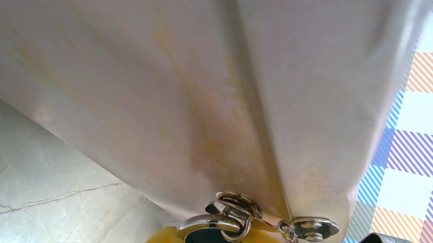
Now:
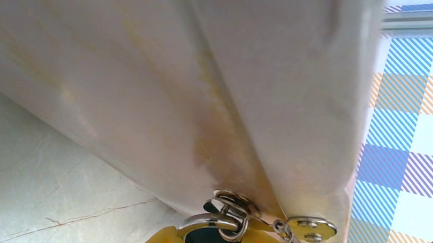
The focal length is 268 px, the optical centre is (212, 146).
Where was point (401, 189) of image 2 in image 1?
[386, 166]
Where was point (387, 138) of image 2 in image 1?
hidden
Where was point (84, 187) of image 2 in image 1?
[41, 167]
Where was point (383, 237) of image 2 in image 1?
[369, 213]
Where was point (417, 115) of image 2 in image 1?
[403, 92]
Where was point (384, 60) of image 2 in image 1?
hidden
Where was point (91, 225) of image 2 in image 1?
[53, 209]
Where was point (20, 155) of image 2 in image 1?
out of view
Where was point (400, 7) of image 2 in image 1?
out of view
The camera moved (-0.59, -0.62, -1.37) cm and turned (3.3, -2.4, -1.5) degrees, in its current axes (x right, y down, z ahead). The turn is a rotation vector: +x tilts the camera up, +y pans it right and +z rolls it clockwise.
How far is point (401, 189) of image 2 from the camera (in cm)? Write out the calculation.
Match in image 1: (386, 166)
Lens distortion: small
Corrected for the turn = (386, 166) rotated by (-3.3, 2.4, 1.5) degrees = (403, 187)
Disparity in x = 403 - 401 = 2 px, too small to triangulate
Depth ~ 57.9 cm
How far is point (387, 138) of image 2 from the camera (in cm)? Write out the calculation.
Match in image 1: hidden, so can't triangulate
Depth ~ 60.9 cm
